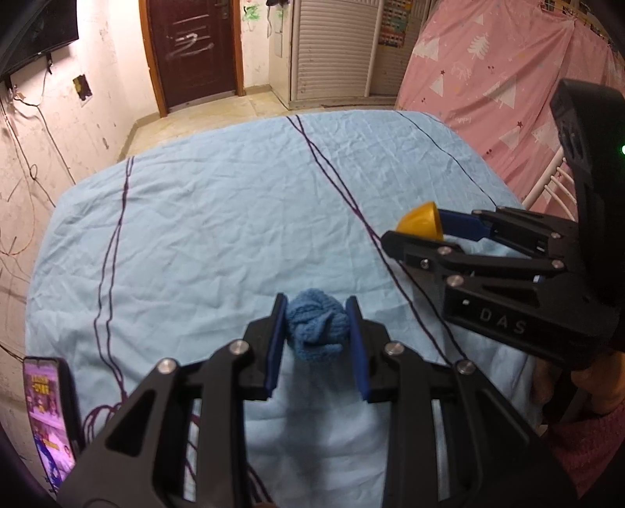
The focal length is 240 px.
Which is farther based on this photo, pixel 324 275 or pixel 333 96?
pixel 333 96

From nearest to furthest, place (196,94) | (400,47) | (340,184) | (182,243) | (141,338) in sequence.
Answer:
(141,338) → (182,243) → (340,184) → (400,47) → (196,94)

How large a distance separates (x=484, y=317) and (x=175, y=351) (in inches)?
6.11

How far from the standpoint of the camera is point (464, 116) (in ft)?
3.552

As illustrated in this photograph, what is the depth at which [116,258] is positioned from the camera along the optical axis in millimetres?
143

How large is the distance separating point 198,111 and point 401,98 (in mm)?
1782

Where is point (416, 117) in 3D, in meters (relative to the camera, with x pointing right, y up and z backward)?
(0.153, 0.197, -0.306)

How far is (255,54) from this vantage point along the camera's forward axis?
5.630 feet

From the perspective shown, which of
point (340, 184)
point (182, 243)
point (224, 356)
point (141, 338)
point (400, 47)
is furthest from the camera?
point (400, 47)

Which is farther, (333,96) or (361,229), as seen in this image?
(333,96)

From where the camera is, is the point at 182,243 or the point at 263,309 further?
the point at 182,243

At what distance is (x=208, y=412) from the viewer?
4.8 cm

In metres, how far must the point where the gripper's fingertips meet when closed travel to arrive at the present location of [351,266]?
0.041

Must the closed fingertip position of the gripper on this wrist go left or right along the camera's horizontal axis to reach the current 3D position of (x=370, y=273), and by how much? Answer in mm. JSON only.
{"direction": "right", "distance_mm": 36}

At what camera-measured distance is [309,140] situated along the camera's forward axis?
0.238 m

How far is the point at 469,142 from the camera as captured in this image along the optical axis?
3.692 feet

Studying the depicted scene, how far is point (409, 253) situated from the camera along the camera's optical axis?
0.124 metres

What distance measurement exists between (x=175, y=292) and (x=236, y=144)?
0.538 ft

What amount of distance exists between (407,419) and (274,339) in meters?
0.055

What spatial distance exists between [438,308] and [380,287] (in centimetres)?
4.3

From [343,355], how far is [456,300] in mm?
70

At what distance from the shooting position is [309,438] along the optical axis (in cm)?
9.4

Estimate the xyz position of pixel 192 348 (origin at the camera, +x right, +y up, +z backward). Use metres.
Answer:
(-0.071, -0.059, -0.117)

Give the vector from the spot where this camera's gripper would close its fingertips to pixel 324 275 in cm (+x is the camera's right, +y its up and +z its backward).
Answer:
(0.6, 1.7, -2.2)

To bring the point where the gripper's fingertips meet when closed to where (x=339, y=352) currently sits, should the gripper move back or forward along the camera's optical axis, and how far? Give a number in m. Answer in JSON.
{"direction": "back", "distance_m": 0.035}

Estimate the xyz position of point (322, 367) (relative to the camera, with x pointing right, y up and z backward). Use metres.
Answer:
(0.003, -0.065, -0.118)

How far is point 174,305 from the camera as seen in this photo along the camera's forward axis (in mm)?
130
